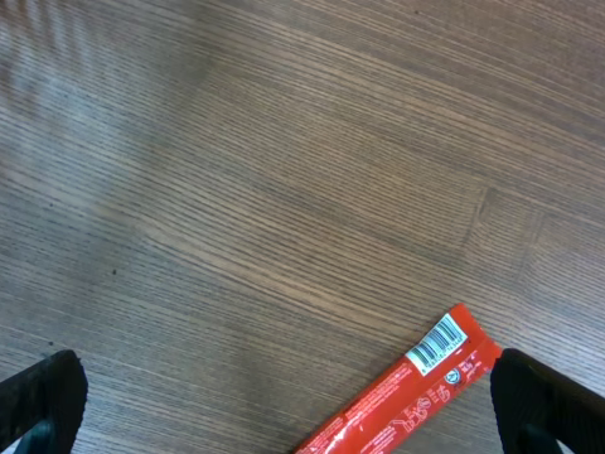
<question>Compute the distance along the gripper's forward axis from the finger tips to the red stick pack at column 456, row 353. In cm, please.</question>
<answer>9.0</answer>
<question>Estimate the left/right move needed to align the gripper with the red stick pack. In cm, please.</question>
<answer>8.6 to the right</answer>
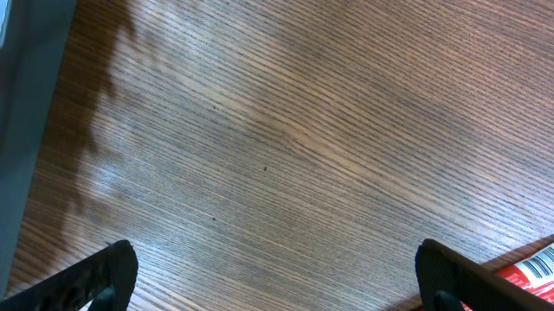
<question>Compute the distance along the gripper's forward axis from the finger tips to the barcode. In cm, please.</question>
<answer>4.4</answer>
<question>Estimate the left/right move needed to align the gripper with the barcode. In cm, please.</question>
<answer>14.8 to the right</answer>
